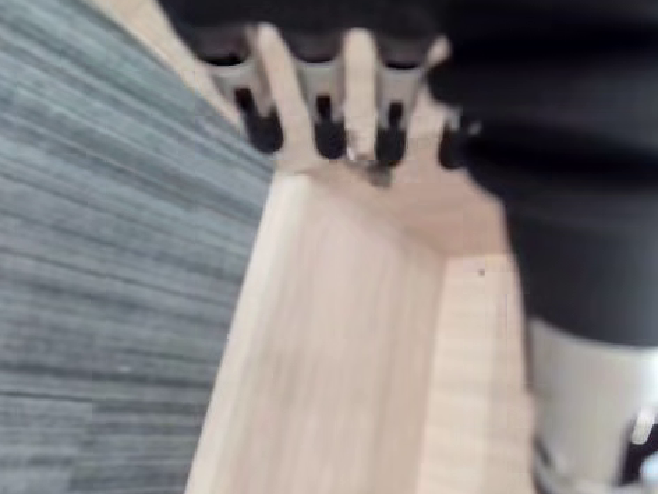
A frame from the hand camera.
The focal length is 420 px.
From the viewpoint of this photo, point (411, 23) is 6 centimeters away.
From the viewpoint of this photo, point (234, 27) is 9 centimeters away.
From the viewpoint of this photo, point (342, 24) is 7 centimeters away.
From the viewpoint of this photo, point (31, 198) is 42 centimeters away.
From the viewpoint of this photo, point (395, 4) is 6 centimeters away.
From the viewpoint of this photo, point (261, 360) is 49 centimeters away.
